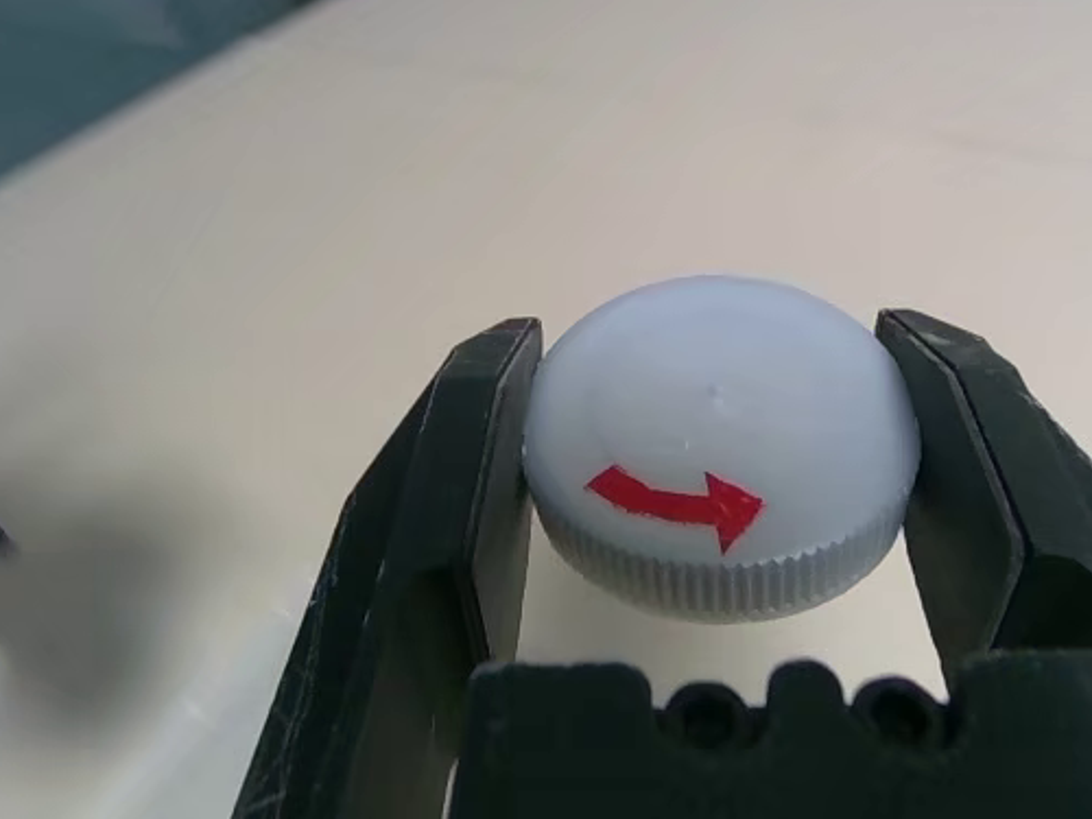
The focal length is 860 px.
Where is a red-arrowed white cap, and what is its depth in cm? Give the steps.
Position in the image: (721, 442)
Edges: (527, 425), (913, 474)
Apparent size = sqrt((913 - 527)^2 + (474 - 425)^2) = 389 px
Physical size ≈ 4.6 cm
Distance = focal length * physical size / apparent size = 860 * 4.6 / 389 = 10.2 cm
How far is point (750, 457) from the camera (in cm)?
9.6
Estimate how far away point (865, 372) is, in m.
0.11
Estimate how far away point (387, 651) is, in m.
0.07
